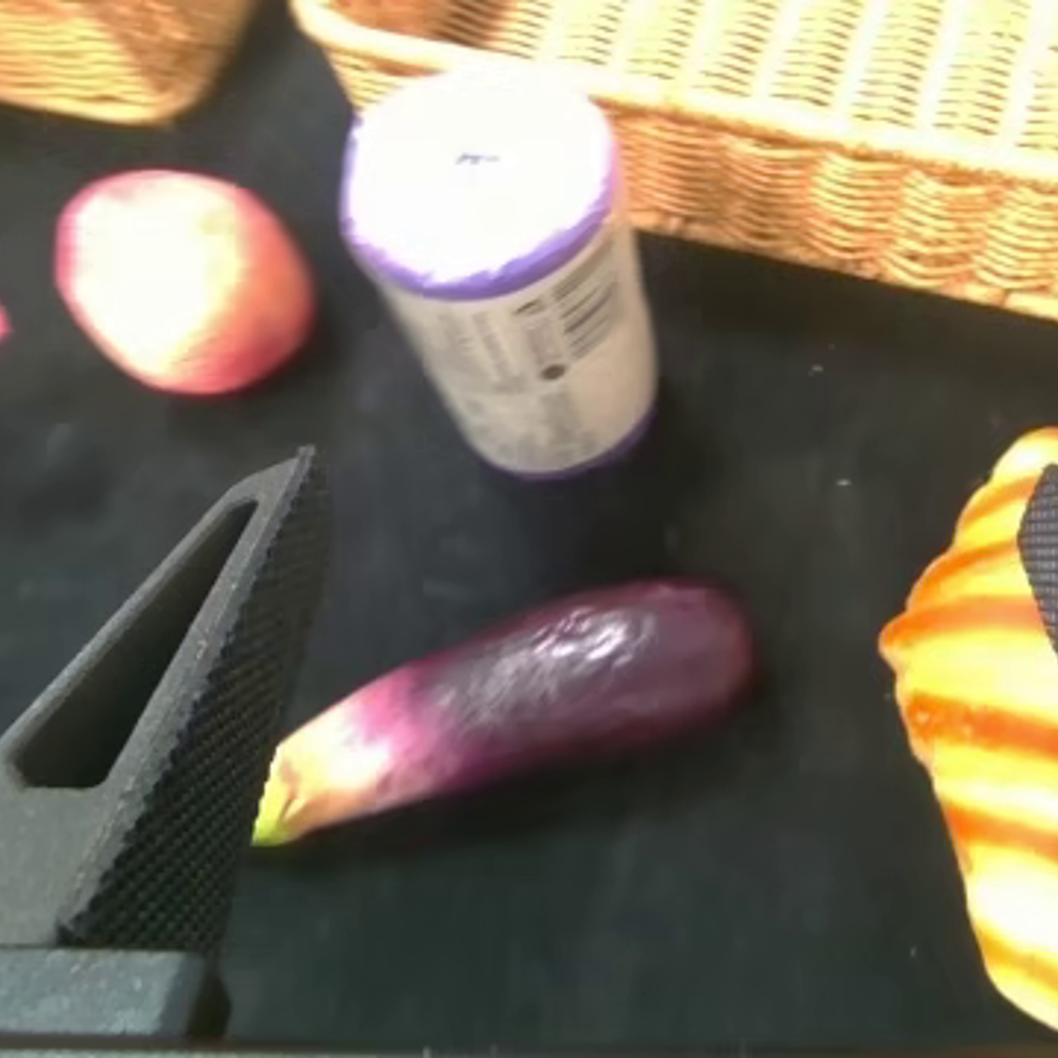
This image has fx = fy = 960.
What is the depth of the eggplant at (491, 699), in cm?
25.9
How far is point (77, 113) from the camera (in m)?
0.391
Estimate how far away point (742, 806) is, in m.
0.269
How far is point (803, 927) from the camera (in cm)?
25.5
